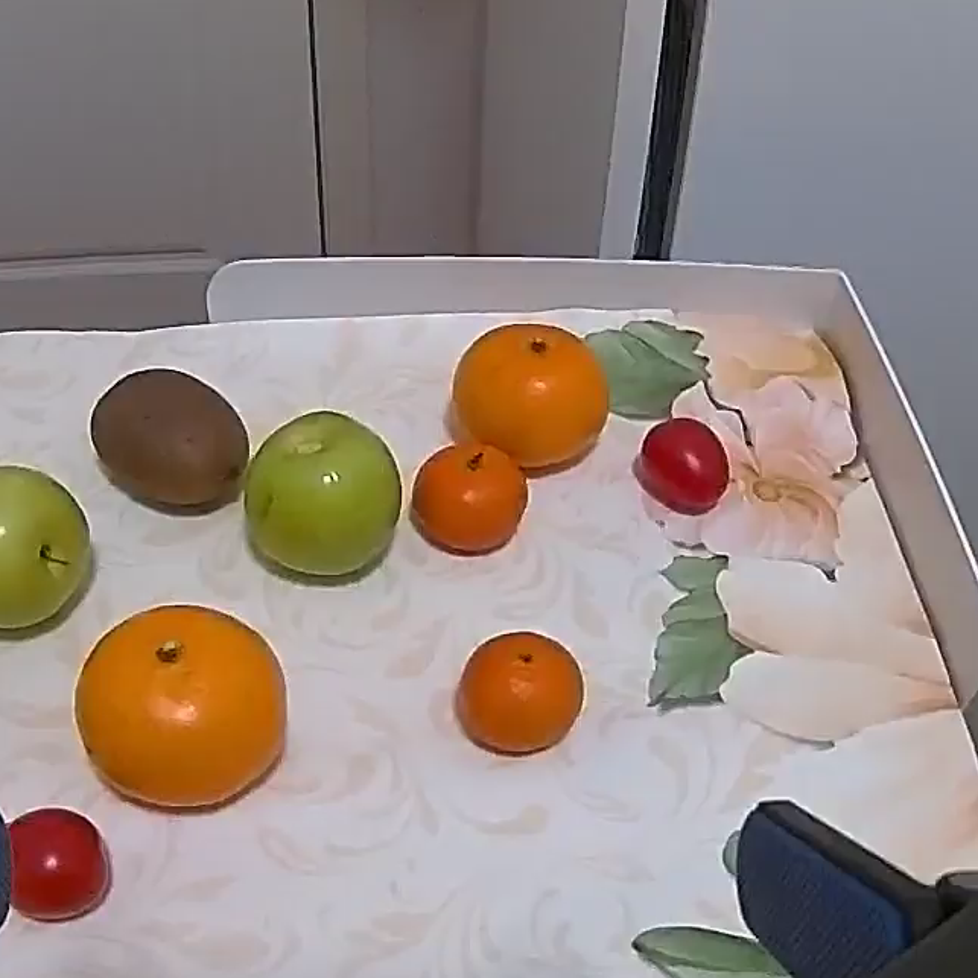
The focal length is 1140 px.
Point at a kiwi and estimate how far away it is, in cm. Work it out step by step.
Position in the image: (169, 441)
Opposite edges: (140, 500), (200, 380)
Span in pixels = sqrt((200 - 140)^2 + (500 - 380)^2) = 134 px
Real span ≈ 4.9 cm
Depth = focal length * real span / span in pixels = 1140 * 4.9 / 134 = 41.7 cm
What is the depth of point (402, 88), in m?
1.30
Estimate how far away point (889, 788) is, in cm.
32.4
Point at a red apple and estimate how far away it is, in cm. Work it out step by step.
Position in the image: (685, 469)
Opposite edges: (645, 439), (725, 492)
Span in pixels = sqrt((725 - 645)^2 + (492 - 439)^2) = 96 px
Real span ≈ 3.5 cm
Depth = focal length * real span / span in pixels = 1140 * 3.5 / 96 = 41.6 cm
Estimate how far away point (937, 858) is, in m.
0.30
